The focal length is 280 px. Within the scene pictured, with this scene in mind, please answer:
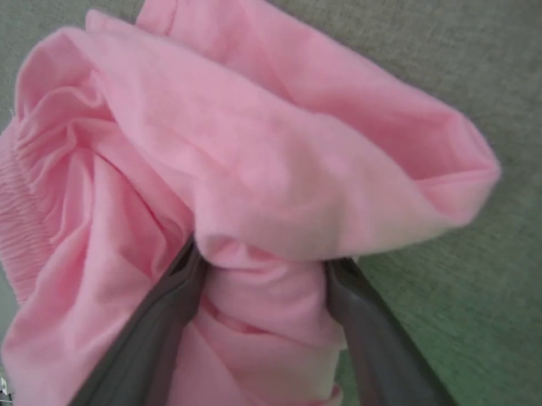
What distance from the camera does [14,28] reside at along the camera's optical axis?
168 millimetres

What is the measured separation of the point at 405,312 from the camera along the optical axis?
9.3 cm

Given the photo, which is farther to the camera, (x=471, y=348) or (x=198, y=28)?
(x=198, y=28)

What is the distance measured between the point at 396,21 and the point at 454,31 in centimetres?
1.8

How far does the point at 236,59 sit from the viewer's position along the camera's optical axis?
10.9 cm

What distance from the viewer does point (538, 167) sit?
0.08 meters

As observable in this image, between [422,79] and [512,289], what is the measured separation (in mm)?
69

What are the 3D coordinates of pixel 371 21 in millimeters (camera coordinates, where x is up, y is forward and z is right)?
(61, 93, 34)

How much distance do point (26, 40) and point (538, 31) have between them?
0.25 m

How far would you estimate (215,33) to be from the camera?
0.367 ft

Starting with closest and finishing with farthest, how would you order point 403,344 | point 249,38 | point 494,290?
point 403,344 < point 494,290 < point 249,38

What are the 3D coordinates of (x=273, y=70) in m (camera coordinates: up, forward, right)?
(0.049, 0.102, 0.001)

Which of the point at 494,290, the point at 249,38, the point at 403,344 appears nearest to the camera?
the point at 403,344

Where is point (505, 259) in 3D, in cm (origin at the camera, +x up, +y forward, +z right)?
(-1.7, 8.2, 6.9)

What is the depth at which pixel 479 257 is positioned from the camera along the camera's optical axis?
8.4 cm

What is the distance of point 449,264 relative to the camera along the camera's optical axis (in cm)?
8.7

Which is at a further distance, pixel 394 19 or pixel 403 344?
pixel 394 19

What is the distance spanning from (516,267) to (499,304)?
0.49 inches

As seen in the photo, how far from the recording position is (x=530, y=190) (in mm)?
79

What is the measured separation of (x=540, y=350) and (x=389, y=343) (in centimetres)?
5.6

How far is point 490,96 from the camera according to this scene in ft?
0.27
